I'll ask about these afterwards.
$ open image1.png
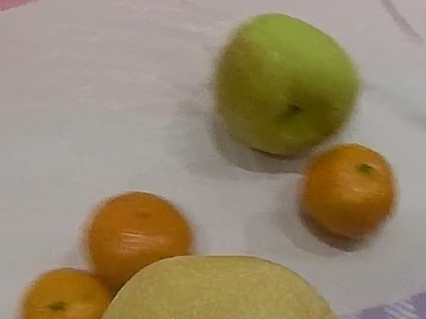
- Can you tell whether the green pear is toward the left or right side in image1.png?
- Right.
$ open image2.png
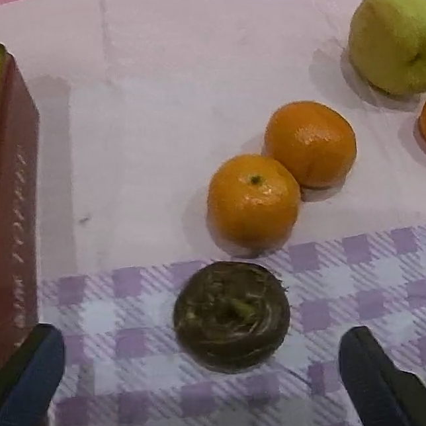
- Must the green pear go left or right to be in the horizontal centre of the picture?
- Left.
